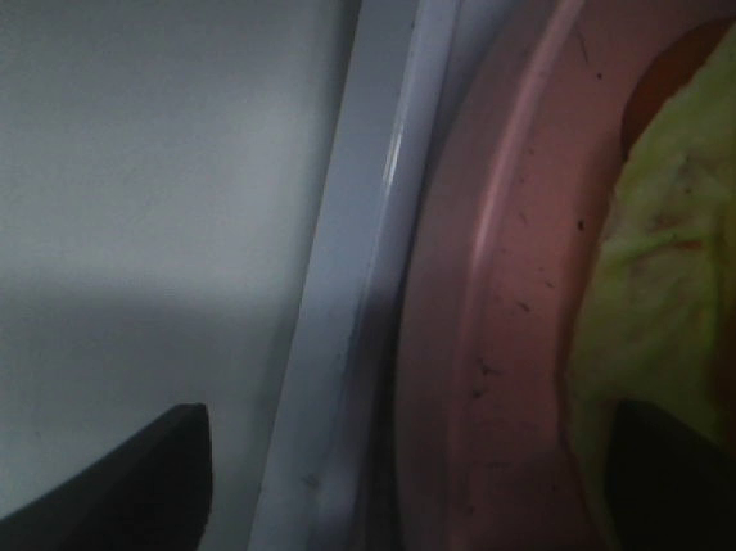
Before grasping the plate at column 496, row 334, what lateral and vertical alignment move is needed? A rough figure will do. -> right 1 in; up 1 in
